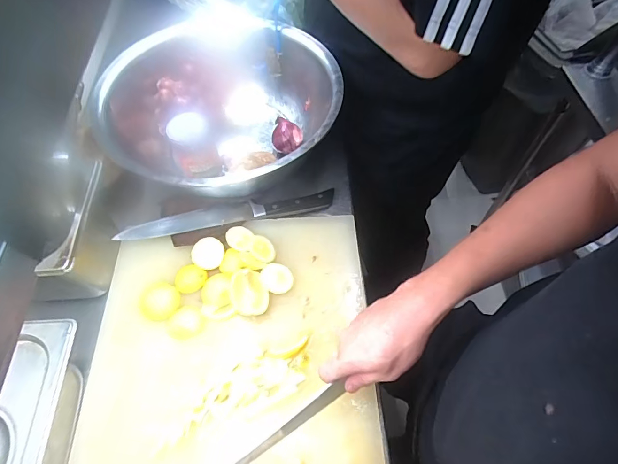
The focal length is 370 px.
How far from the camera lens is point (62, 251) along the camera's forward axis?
1.327ft

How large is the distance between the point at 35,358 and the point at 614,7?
5.501 feet

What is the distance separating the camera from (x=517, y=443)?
0.248m

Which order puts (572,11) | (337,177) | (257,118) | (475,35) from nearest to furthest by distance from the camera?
1. (475,35)
2. (337,177)
3. (257,118)
4. (572,11)

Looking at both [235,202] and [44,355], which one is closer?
[44,355]

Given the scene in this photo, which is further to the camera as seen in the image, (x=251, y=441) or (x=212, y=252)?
(x=212, y=252)

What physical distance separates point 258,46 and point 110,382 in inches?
22.89

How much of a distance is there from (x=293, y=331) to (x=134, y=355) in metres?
0.205

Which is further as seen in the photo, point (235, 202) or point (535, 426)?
point (235, 202)

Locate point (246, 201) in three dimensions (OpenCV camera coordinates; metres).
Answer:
(-0.096, -0.047, 0.574)

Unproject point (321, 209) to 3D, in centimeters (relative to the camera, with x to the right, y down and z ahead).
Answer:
(2.0, -3.6, 59.5)

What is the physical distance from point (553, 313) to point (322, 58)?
51.6 cm

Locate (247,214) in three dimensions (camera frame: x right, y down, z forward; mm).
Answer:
(-93, -27, 569)

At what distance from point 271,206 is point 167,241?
0.158m

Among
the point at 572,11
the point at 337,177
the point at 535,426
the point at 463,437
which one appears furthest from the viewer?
the point at 572,11

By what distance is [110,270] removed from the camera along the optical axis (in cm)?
51.7

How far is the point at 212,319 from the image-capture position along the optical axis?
49.4 centimetres

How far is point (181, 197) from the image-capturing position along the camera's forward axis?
1.851 feet

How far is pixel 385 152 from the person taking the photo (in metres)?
0.693

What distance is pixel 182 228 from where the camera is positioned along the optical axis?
21.49 inches

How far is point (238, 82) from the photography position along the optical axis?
70.1 cm

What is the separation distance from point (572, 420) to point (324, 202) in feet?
1.426

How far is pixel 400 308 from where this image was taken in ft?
1.210
